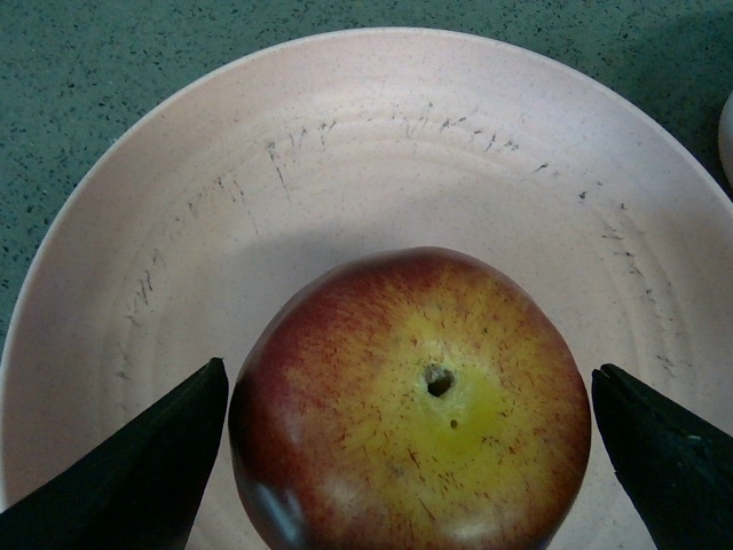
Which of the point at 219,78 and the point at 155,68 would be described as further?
the point at 155,68

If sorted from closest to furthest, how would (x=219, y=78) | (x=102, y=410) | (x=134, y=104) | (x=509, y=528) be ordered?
(x=509, y=528)
(x=102, y=410)
(x=219, y=78)
(x=134, y=104)

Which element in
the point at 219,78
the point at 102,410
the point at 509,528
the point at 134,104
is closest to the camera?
the point at 509,528

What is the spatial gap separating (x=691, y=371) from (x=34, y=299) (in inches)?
7.89

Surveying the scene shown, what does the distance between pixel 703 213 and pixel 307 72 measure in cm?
14.3

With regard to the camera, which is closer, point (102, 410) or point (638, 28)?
point (102, 410)

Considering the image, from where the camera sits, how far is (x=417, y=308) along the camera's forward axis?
0.271 ft

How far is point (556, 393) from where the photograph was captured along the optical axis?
0.268 ft

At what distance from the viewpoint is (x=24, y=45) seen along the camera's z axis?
0.20 meters

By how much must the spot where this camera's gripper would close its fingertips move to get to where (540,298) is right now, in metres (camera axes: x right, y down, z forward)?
(0.052, -0.015, 0.057)

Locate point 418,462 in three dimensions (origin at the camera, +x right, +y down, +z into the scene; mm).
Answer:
(8, 29, 73)

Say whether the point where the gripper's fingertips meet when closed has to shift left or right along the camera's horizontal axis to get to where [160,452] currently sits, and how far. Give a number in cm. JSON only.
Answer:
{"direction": "left", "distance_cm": 4.1}

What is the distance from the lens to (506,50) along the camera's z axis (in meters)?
0.17

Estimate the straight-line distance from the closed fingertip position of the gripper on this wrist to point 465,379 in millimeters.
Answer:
25

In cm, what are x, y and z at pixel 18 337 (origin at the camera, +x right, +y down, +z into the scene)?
(-9.7, 1.6, 12.7)

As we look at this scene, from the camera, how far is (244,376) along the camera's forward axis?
0.09m

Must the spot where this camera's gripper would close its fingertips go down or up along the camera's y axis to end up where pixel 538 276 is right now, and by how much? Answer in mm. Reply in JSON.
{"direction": "up", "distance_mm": 23}

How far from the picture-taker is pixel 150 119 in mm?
152

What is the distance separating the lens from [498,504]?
7.2 cm

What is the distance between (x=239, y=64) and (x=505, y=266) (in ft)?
0.39

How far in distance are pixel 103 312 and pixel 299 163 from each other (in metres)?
0.09

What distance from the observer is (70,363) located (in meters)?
0.14

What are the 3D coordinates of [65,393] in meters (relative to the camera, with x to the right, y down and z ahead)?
(-0.088, 0.033, 0.133)

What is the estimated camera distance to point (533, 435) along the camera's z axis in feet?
0.25

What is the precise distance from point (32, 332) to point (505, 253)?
5.98 inches

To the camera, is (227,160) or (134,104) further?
(134,104)

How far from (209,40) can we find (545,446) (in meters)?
0.21
